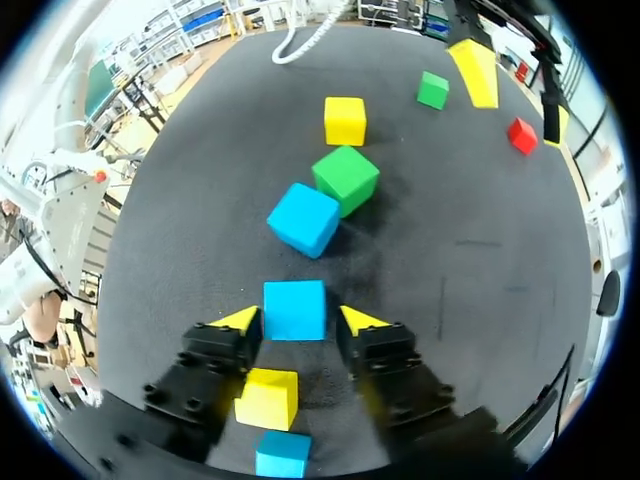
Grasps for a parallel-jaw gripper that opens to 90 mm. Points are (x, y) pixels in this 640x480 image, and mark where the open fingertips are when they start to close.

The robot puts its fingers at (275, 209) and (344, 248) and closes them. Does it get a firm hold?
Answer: Yes

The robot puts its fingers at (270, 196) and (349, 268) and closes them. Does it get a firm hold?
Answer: Yes

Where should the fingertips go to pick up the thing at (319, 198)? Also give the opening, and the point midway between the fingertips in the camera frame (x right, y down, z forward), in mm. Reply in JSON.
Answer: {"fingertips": [[269, 202], [350, 259]], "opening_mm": 67, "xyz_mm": [1, -2, 135]}

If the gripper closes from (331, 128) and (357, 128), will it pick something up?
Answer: No

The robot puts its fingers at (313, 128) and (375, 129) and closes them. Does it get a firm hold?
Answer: Yes

